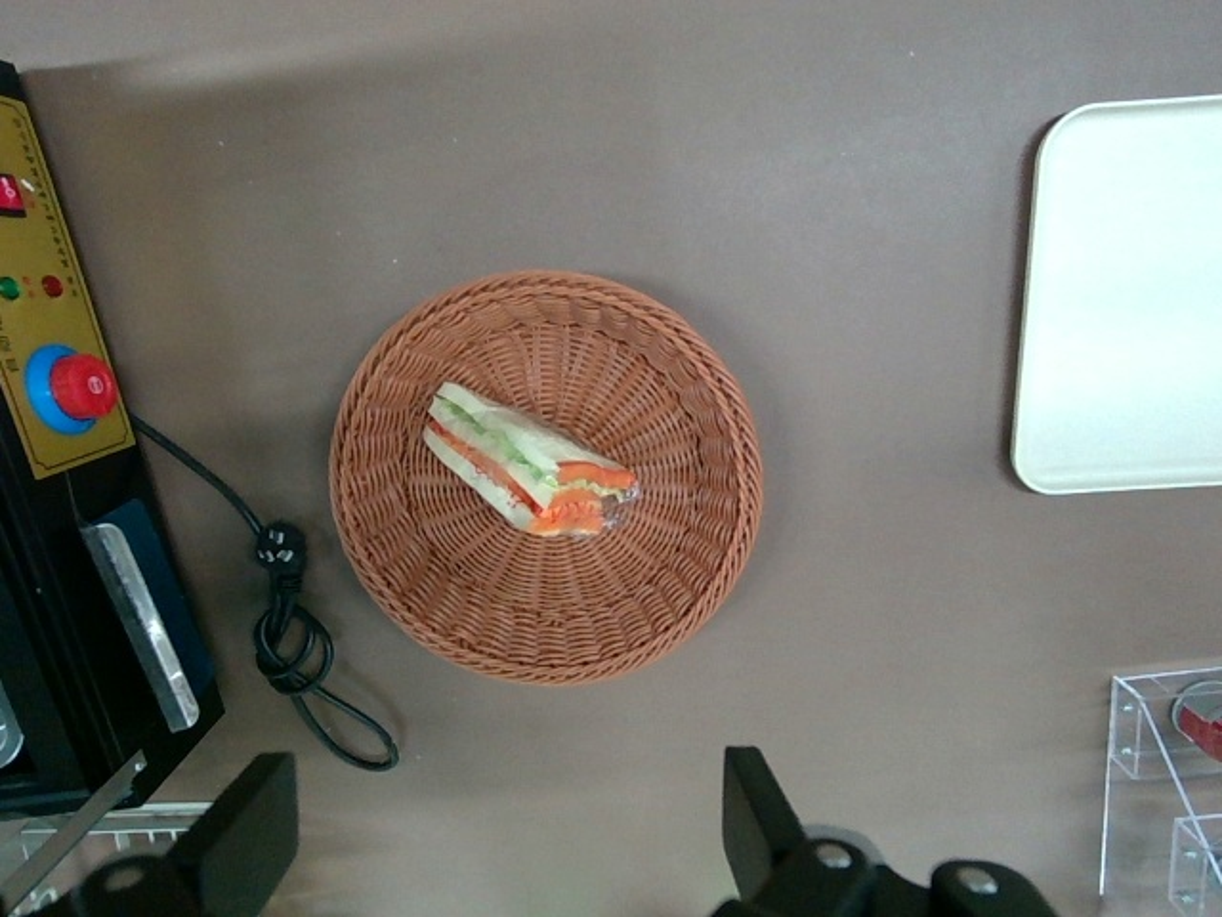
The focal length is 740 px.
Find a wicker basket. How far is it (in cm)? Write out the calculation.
Position in the image: (583, 352)
Opposite edges: (331, 477), (760, 477)
Size in the image = 760 - 331 = 429 px
True size ≈ 29.2 cm
Distance from the camera = focal length · true size / size in the image = 740 · 29.2 / 429 = 50.4 cm
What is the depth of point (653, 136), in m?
0.498
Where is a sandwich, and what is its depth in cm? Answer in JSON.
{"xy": [548, 486], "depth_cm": 42.7}
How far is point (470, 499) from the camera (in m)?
0.548
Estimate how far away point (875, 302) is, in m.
0.525
